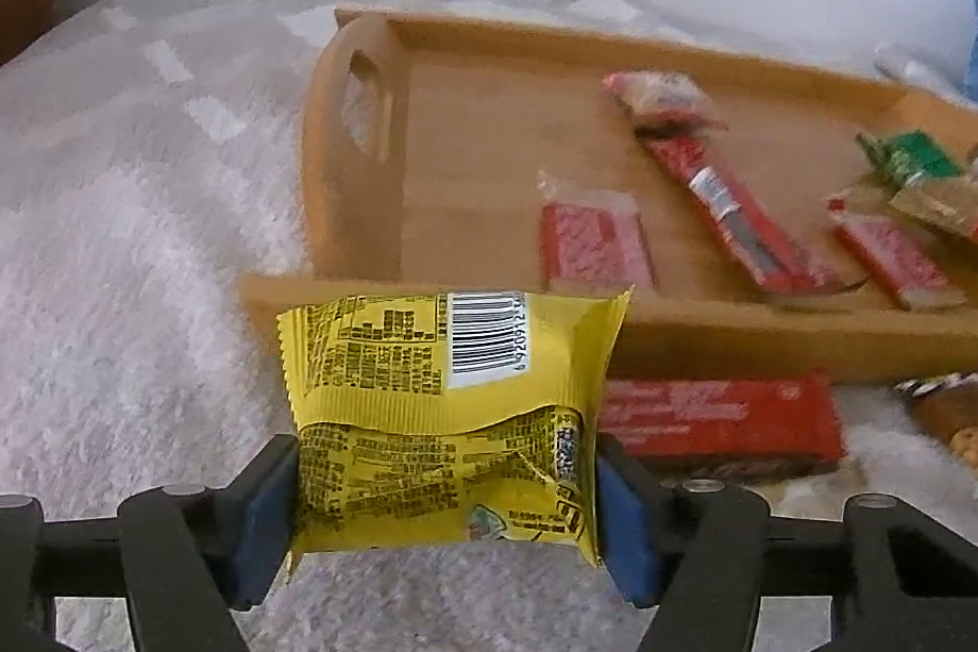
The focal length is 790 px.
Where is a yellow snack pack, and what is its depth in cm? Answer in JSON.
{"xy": [443, 417], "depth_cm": 14.6}
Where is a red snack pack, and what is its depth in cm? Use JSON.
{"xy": [674, 427], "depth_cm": 19.5}
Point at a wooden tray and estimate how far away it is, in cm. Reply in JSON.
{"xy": [438, 124], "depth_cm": 33.6}
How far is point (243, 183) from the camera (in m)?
0.30
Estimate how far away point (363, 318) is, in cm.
15.8
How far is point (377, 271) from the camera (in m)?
0.23
